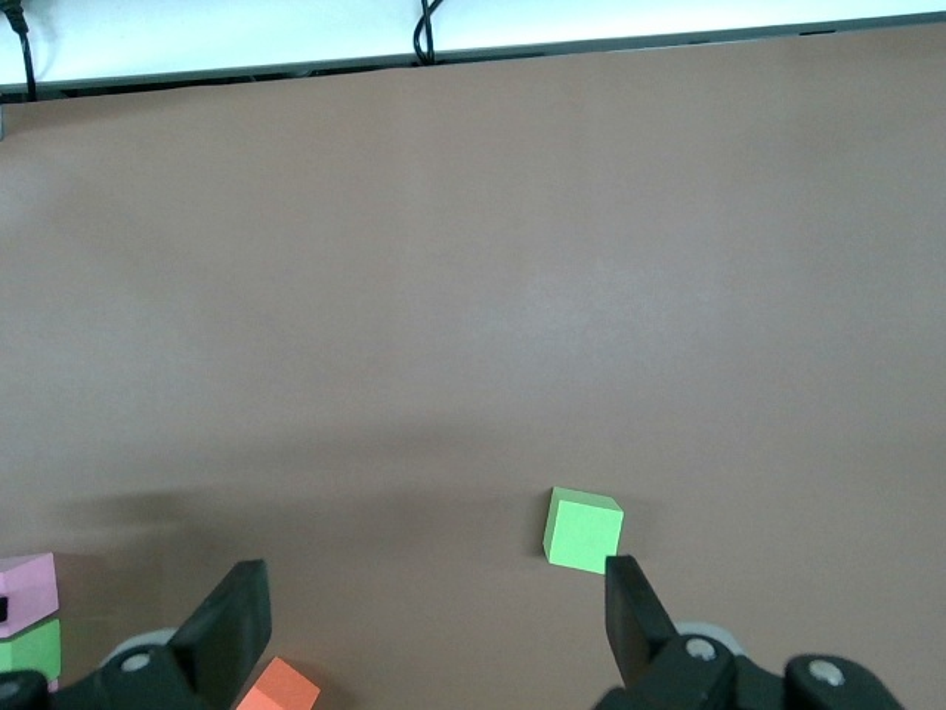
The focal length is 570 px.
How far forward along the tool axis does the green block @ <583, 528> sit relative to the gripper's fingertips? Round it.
~35 cm
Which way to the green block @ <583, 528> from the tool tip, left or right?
Right
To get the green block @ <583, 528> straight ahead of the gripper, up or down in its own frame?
Down
